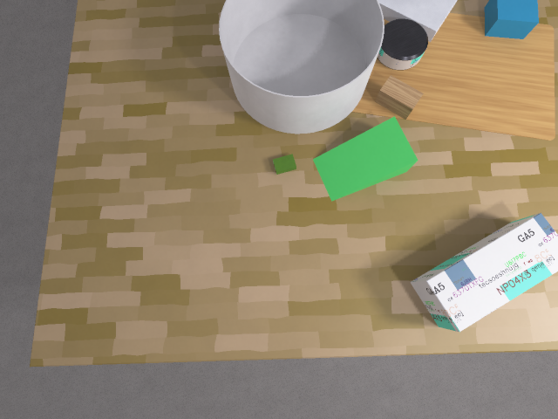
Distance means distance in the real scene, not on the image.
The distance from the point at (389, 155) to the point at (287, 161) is 163mm.
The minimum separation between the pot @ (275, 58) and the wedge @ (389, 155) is 43mm.
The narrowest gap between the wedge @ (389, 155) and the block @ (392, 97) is 37mm.
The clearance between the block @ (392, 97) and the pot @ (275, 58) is 24mm.
